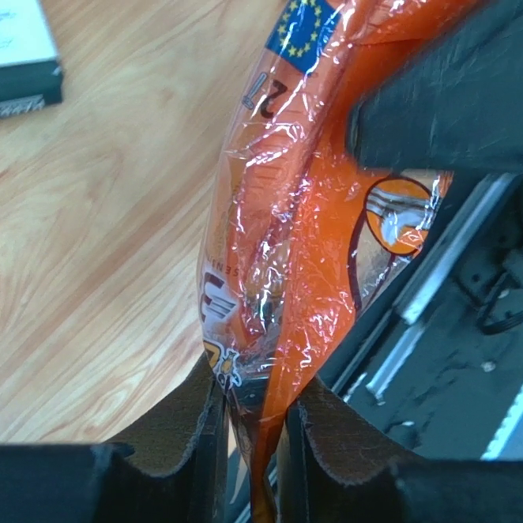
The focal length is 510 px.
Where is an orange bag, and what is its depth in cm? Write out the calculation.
Position in the image: (319, 223)
Edges: (212, 204), (389, 279)
Apparent size = √((389 − 212)² + (279 − 204)²) = 192 px
Real size ≈ 3.8 cm
Distance = focal length × real size / apparent size = 510 × 3.8 / 192 = 10.1 cm
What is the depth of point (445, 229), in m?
0.377
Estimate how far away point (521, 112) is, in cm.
8.4
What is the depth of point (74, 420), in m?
0.276
